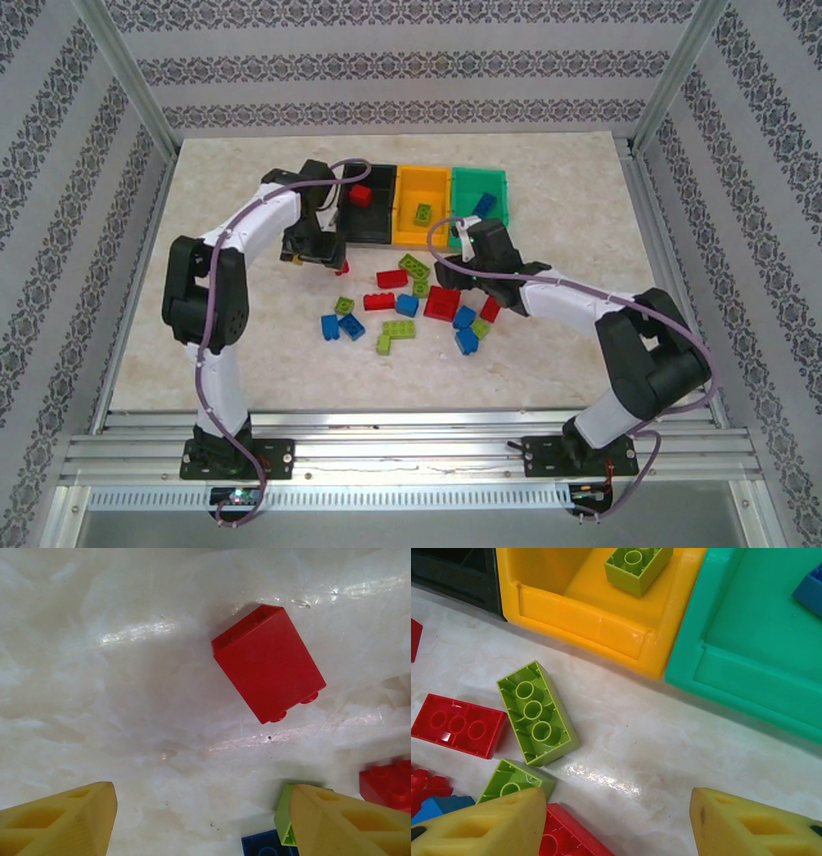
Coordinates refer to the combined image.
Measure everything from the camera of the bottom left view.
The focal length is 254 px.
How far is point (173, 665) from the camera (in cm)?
13.3
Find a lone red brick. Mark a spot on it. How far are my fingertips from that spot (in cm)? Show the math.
Where the fingertips would meet: pixel (203, 796), depth ≈ 9.4 cm
Lone red brick: pixel (268, 663), depth ≈ 10.1 cm
Forward = object depth − fingertip depth = 10.1 − 9.4 = 0.7 cm
Right of the fingertips ≈ 2.6 cm
Down from the fingertips ≈ -5.0 cm
Total distance = √(forward² + right² + down²) = √(0.7² + 2.6² + (-5.0)²) = 5.7 cm
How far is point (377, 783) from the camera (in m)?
0.148
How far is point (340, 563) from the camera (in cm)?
11.4
